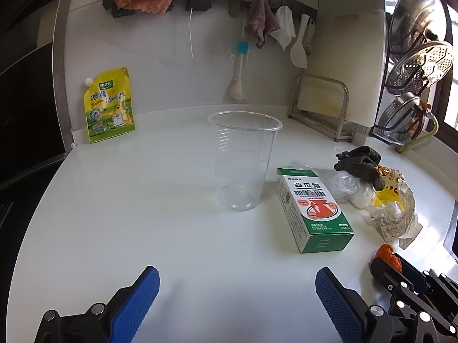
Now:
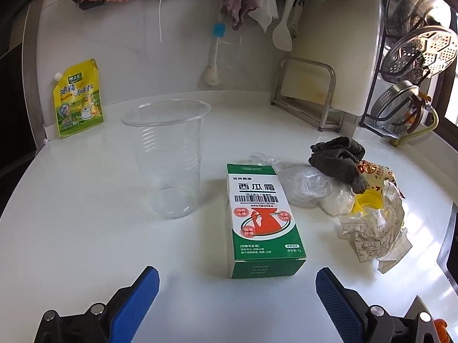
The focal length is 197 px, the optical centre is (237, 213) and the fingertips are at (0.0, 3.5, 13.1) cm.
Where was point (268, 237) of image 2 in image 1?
[326, 219]
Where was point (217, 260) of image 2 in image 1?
[285, 241]
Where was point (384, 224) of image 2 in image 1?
[400, 212]
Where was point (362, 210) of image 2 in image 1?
[382, 203]
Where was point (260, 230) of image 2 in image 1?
[320, 215]
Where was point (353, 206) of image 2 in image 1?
[375, 201]
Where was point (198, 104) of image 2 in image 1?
[264, 118]
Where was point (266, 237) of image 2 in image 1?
[325, 219]
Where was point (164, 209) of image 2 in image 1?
[229, 204]
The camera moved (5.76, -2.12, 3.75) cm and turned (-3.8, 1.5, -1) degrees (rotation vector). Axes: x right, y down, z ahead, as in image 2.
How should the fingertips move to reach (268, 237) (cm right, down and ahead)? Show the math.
Same point in image 1: (326, 219)
Lens distortion: too large to triangulate
Depth ≈ 13.7 cm
Right of the camera = (x - centre x) · depth / focal length = (268 - 237) · 13.7 / 197 = 2.2 cm
Down from the camera = (y - centre y) · depth / focal length = (237 - 213) · 13.7 / 197 = 1.7 cm
Offset = (right, down, depth) - fingertips = (2.2, 1.7, 13.7) - (0.0, 3.5, 13.1) = (2.2, -1.8, 0.6) cm
Would the fingertips close on that exact spot? maybe
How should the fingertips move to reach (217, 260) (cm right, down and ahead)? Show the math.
Same point in image 1: (285, 241)
Lens distortion: small
Without the rotation = (285, 241) rotated by (3.8, -1.5, 1) degrees = (279, 228)
Parallax in x = 279 - 217 = 62 px
Pixels from centre = 279 - 237 = 42 px
Depth = (focal length · move right - pixels from centre · move ahead) / parallax = (197 · 5.76 - 42 · 3.75) / 62 = (1134.72 - 157.5) / 62 = 977.22 / 62 = 15.8 cm
Right of the camera = (x - centre x) · depth / focal length = (217 - 237) · 15.8 / 197 = -1.6 cm
Down from the camera = (y - centre y) · depth / focal length = (260 - 213) · 15.8 / 197 = 3.8 cm
Offset = (right, down, depth) - fingertips = (-1.6, 3.8, 15.8) - (0.0, 3.5, 13.1) = (-1.6, 0.3, 2.7) cm
Would the fingertips close on that exact spot? no
